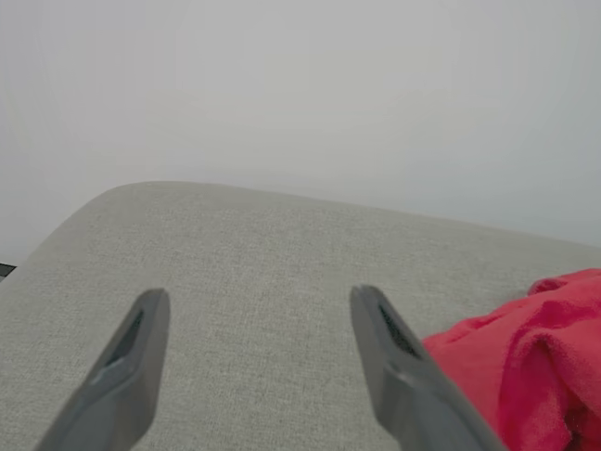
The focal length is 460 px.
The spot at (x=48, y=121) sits 64 centimetres from the camera.
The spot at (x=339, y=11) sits 52 centimetres from the camera.
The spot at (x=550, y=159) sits 59 centimetres from the camera.
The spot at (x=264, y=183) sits 65 centimetres from the camera.
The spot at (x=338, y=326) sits 32 centimetres from the camera.
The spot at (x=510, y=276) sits 39 centimetres from the camera.
